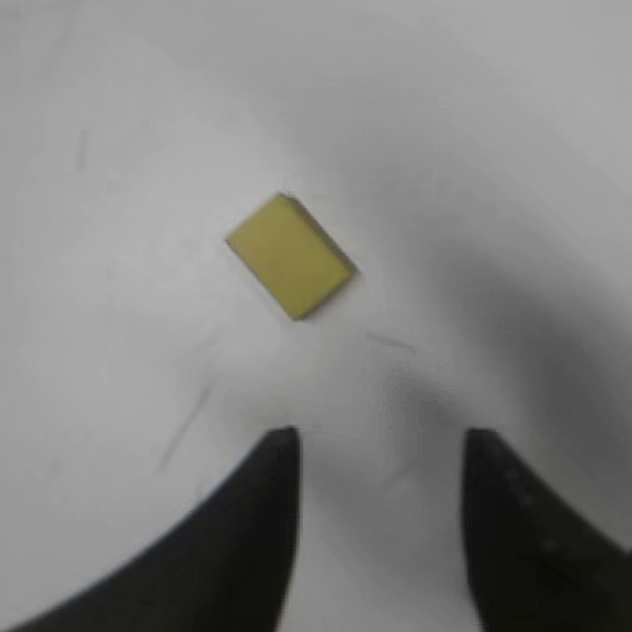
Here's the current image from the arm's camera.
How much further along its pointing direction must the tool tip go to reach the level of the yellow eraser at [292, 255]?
7.6 cm more.
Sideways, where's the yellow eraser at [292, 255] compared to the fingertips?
Best guess: 2.3 cm to the left.
